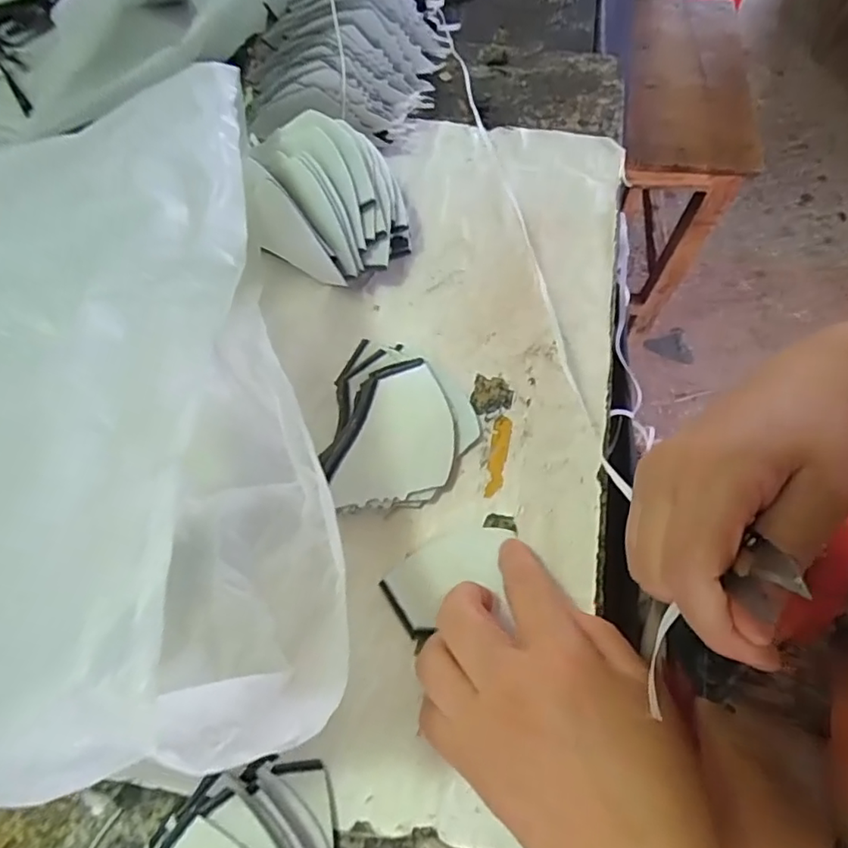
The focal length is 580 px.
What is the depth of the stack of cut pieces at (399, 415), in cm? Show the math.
Edge pixels: (399, 344), (399, 507)
Actual size ≈ 9.3 cm
Apparent size = 507 - 344 = 163 px
Distance from the camera = focal length * actual size / apparent size = 580 * 9.3 / 163 = 33.1 cm
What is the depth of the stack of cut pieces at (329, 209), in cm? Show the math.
Edge pixels: (323, 114), (324, 284)
Actual size ≈ 10.6 cm
Apparent size = sqrt((324 - 323)^2 + (284 - 114)^2) = 170 px
Distance from the camera = focal length * actual size / apparent size = 580 * 10.6 / 170 = 36.2 cm
